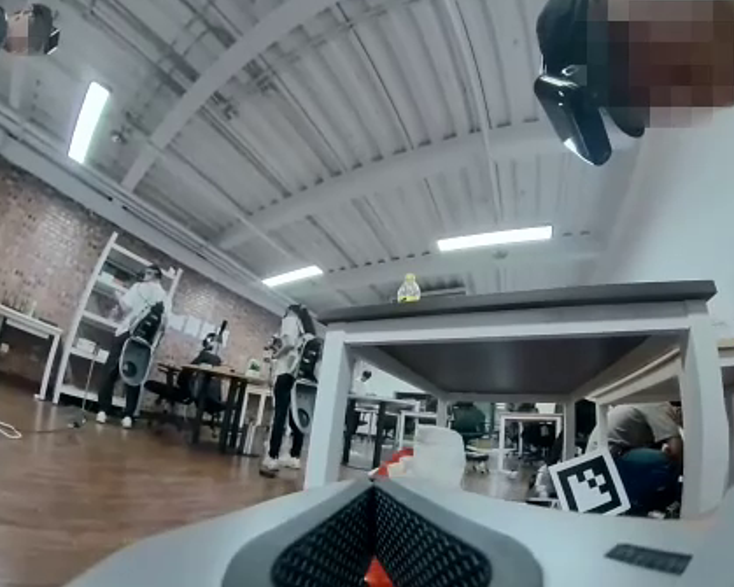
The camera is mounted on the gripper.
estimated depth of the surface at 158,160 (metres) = 2.77
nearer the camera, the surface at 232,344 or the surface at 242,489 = surface at 242,489
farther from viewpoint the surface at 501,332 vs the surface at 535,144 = surface at 535,144
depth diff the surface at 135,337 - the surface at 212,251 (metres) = -1.94
